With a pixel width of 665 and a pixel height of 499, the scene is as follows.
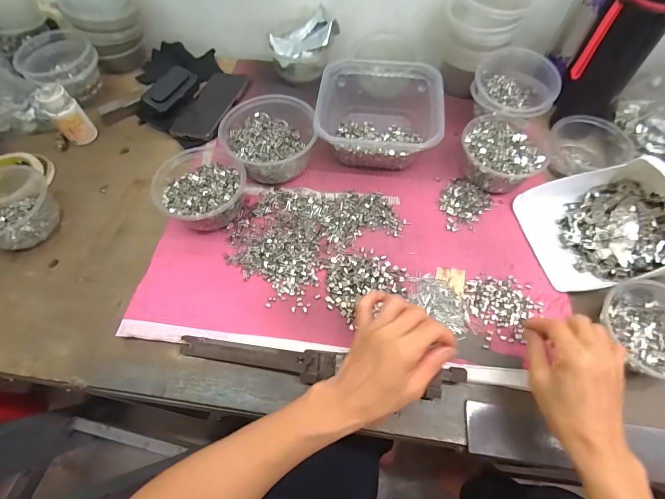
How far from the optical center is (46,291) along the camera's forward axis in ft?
1.509

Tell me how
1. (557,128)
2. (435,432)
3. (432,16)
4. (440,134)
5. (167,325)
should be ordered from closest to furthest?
1. (435,432)
2. (167,325)
3. (440,134)
4. (557,128)
5. (432,16)

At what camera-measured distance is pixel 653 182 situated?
1.486 feet

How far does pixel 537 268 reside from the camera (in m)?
0.447

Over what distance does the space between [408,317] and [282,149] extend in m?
0.317

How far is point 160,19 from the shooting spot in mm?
651

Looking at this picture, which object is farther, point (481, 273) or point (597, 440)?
point (481, 273)

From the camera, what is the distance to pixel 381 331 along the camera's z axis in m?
0.333

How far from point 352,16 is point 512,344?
1.881ft

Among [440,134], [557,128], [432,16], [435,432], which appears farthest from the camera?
[432,16]

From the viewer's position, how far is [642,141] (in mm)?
506

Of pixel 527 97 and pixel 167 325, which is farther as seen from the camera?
pixel 527 97

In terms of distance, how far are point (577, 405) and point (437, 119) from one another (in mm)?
365

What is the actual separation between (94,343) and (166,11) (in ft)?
1.910

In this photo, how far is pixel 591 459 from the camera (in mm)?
280

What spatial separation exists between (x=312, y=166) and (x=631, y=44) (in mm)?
439

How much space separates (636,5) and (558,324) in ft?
1.299

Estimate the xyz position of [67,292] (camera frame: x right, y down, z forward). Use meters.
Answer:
(-0.341, 0.055, 0.465)

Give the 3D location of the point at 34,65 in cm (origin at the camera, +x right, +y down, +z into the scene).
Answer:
(-49.3, -30.6, 60.0)

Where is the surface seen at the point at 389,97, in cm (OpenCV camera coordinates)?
(9.8, -26.0, 60.8)

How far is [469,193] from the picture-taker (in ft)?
1.612

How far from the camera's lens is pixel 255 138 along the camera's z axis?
1.671ft
